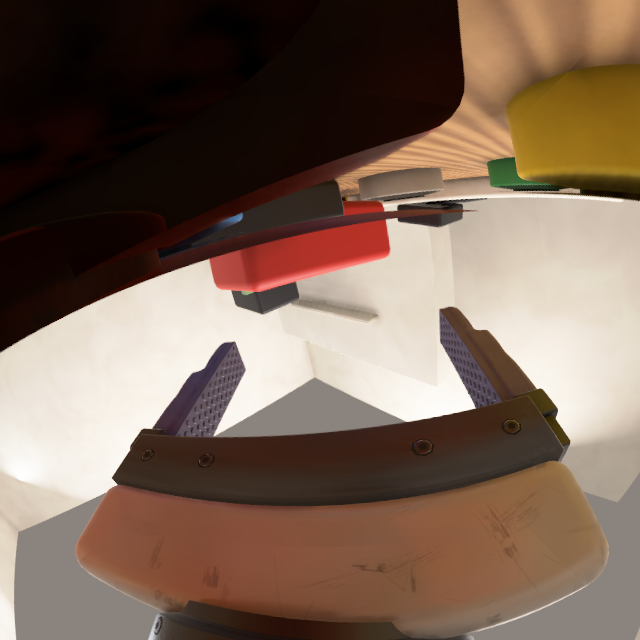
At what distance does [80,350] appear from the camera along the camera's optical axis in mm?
1783

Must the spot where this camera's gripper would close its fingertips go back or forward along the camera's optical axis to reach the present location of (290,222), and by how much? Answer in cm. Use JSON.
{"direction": "forward", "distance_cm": 11.6}

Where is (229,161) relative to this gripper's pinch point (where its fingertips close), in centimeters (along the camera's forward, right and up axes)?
(-9.5, -2.9, 4.8)

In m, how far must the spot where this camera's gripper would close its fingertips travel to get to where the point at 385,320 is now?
1.16

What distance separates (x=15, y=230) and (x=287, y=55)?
0.285ft

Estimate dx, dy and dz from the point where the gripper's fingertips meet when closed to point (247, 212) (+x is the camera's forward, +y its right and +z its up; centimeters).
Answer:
(9.4, -7.5, 11.0)

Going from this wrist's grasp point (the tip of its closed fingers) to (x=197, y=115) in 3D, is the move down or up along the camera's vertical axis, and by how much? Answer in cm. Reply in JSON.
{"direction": "up", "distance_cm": 6.2}

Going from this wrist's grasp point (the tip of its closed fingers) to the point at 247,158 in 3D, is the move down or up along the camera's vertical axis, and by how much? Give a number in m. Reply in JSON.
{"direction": "up", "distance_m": 0.046}

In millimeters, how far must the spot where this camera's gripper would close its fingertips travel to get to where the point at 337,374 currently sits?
2907

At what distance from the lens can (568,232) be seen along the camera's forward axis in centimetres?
95.0

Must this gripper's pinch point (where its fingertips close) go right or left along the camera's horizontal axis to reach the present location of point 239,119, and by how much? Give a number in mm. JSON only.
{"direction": "left", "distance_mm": 26}

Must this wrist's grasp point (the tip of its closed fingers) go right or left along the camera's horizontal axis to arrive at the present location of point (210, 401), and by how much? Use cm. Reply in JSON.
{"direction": "left", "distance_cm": 5.8}

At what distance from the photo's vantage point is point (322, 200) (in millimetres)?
278

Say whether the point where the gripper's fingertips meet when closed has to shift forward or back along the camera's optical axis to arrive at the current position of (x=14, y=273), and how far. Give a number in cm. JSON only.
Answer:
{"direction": "back", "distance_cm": 14.2}

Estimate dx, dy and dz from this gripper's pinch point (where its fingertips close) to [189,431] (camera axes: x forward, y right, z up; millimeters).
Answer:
(-52, -60, -32)

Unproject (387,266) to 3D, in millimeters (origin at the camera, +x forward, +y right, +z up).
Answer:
(1146, 276, 219)

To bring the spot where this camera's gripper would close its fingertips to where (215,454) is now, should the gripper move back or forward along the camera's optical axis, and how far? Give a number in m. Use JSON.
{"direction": "back", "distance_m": 0.089}

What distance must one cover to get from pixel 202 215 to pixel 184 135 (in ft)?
0.20

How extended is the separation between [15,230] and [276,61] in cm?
8.5

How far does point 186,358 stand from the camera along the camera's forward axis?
2.42 metres
